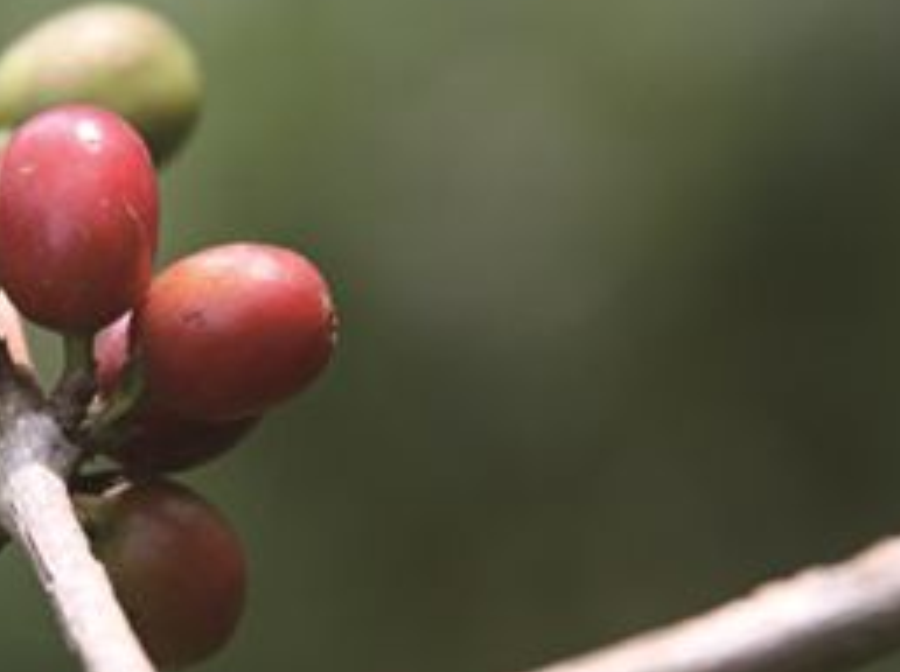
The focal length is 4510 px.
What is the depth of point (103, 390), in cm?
27.3
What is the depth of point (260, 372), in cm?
26.6
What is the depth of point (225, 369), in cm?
26.6
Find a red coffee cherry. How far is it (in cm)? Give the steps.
Location: (71, 218)
Edge pixels: (71, 330), (75, 106)
Apparent size = √((75 − 71)² + (330 − 106)²) = 224 px
True size ≈ 1.3 cm
Distance from the camera = focal length × true size ÷ apparent size = 4510 × 1.3 ÷ 224 = 26.2 cm
